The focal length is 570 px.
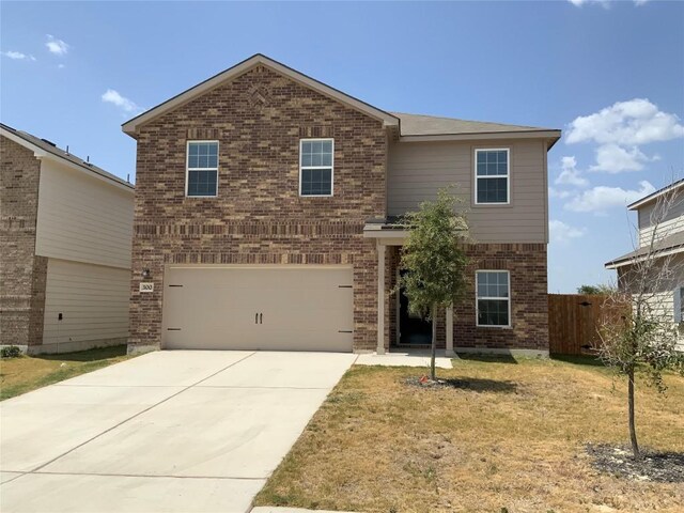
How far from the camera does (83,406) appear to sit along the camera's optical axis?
30.3 ft

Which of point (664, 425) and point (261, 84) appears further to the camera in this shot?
point (261, 84)

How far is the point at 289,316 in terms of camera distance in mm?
14820

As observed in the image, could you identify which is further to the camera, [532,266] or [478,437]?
[532,266]

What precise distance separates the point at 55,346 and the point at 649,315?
625 inches

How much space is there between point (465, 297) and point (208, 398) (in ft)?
16.9

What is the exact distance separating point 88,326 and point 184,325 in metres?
5.55

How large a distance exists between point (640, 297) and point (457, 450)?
276 cm

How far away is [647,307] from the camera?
6605 mm

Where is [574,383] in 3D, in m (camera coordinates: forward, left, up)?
(11.14, -4.56, -2.49)

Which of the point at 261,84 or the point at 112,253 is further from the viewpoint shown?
the point at 112,253

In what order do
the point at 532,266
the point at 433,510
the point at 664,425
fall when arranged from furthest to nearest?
the point at 532,266
the point at 664,425
the point at 433,510

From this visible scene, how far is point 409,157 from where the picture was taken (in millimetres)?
16000

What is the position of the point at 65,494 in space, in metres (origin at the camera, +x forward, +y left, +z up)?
(5.65, 2.75, -2.37)

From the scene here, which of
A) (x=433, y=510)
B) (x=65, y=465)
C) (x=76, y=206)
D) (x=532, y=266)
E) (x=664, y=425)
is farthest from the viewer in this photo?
(x=76, y=206)

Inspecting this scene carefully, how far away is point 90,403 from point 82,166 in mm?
10967

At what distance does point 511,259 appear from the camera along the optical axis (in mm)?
15109

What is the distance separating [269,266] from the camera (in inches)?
587

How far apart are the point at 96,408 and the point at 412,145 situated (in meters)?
10.6

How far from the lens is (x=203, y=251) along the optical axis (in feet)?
49.4

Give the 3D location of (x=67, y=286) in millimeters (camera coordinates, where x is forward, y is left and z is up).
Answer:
(17547, 8479, -942)

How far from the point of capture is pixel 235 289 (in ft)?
49.5

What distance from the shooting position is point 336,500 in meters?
5.29
